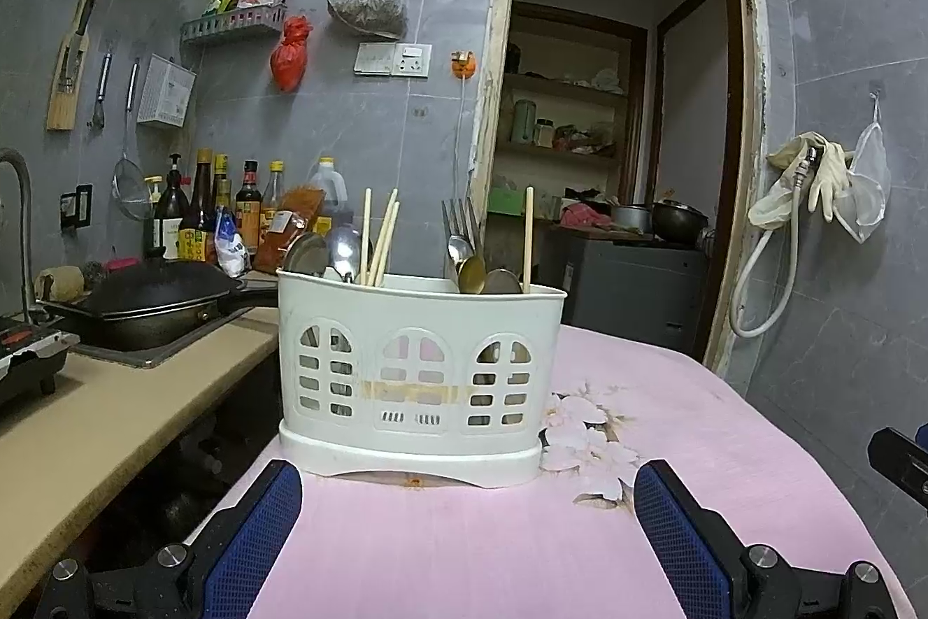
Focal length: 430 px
Teleop here, how wide is the white plastic utensil caddy located at [421, 378] so I can set the jaws?
A) 28.4 cm B) 17.3 cm
B
Tell me the distance from the camera to the counter located at [461, 574].
A) 10.5 cm B) 19.6 cm C) 36.8 cm D) 69.0 cm
B
Compute the depth of the black wok located at [152, 308] in camera coordinates.
A) 25.5 cm B) 44.7 cm
B
what is distance of the brass-toned spoon located at [470, 274] to the camera
A) 118.0 cm B) 27.8 cm C) 57.3 cm
B
Find the depth of the white plastic utensil caddy located at [421, 378].
A) 56.6 cm B) 37.5 cm C) 85.5 cm D) 24.8 cm
D
